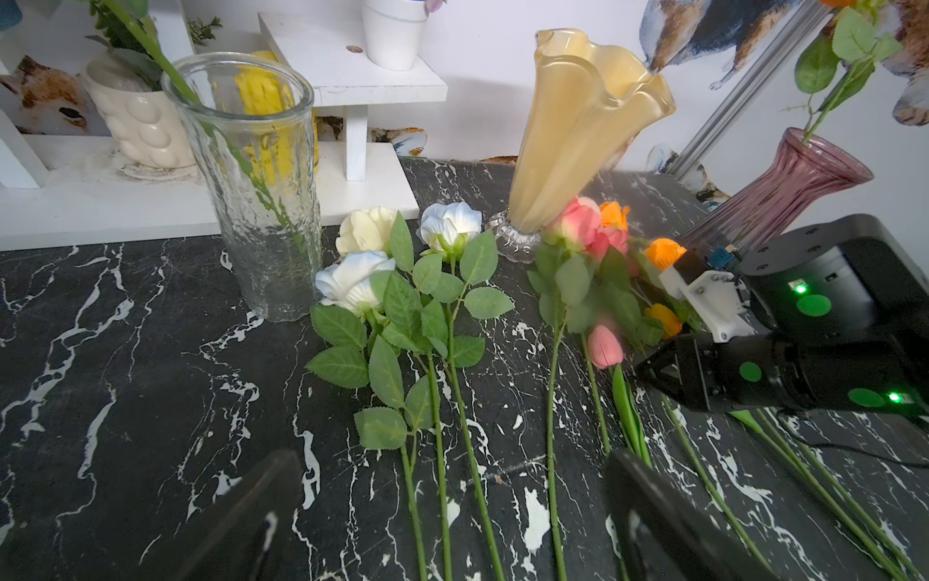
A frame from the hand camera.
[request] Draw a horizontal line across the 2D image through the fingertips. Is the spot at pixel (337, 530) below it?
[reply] yes
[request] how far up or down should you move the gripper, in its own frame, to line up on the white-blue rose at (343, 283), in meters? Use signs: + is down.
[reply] 0.050
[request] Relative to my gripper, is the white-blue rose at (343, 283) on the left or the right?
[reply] left
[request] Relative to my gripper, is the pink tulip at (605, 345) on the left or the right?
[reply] right
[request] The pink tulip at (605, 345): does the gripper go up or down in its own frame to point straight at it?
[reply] down
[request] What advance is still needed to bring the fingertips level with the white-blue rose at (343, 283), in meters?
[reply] 0.211
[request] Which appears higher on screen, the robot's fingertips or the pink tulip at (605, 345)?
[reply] the pink tulip at (605, 345)
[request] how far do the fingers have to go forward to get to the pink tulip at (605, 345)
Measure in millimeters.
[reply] 228
